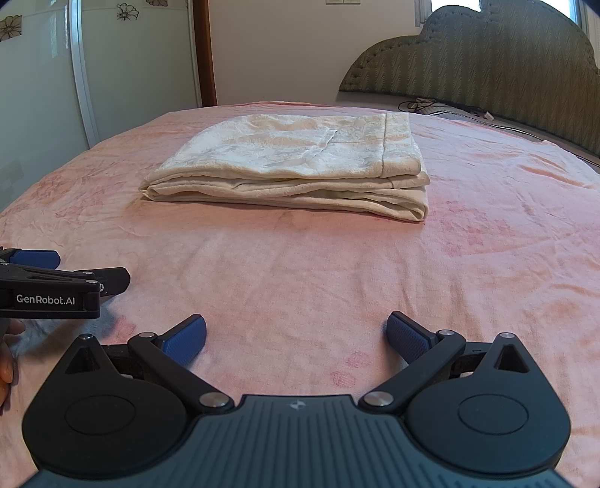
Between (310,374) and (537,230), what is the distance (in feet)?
0.858

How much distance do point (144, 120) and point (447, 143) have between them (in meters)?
1.200

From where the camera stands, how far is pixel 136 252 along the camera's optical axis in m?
0.199

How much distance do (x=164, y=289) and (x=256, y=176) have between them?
122mm

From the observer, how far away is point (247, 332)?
144 mm

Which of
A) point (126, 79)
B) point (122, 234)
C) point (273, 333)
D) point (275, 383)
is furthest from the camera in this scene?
point (126, 79)

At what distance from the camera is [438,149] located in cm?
38.1

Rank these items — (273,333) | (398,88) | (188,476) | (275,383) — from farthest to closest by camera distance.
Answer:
1. (398,88)
2. (273,333)
3. (275,383)
4. (188,476)

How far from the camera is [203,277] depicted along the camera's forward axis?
17.6 centimetres

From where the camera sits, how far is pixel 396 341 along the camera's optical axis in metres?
0.125

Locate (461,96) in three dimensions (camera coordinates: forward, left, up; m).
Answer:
(1.056, -0.800, 0.776)

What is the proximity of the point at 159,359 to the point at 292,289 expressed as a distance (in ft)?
0.335

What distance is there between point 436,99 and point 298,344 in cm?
142.9

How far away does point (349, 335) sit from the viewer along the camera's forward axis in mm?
140

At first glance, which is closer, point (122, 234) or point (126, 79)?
point (122, 234)

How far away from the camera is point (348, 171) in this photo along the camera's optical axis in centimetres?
21.9

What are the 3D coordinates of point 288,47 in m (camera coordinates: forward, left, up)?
(1.171, 0.052, 1.067)

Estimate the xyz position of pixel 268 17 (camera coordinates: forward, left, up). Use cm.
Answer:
(108.1, 15.9, 123.5)

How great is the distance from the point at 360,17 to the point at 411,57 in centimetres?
32.3

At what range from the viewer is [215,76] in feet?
4.429

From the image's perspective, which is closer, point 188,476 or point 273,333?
point 188,476

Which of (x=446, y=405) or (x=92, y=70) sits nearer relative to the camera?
(x=446, y=405)

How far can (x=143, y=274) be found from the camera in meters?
0.179
